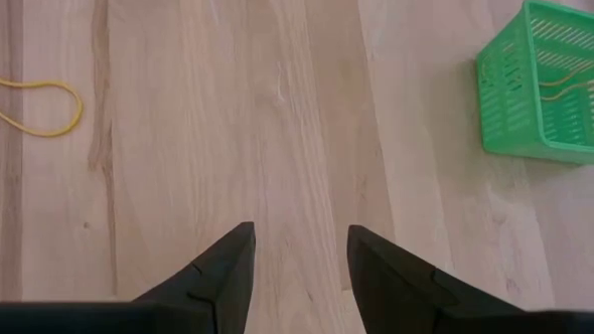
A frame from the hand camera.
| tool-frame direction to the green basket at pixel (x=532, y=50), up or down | Up. |
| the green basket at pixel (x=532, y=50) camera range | 23 cm. |
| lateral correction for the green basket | Right. |
